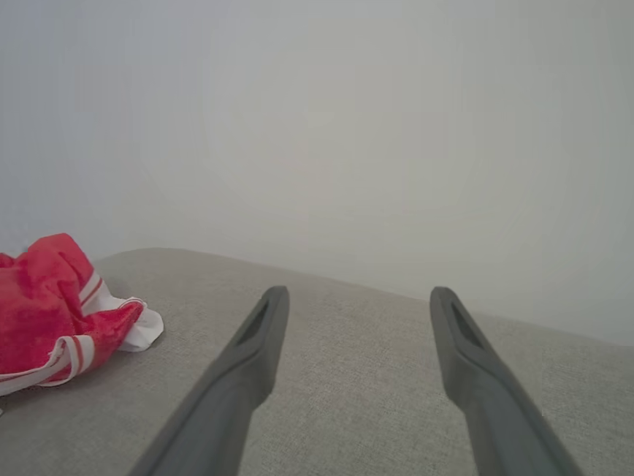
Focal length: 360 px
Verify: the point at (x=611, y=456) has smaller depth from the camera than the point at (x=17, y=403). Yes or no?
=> yes
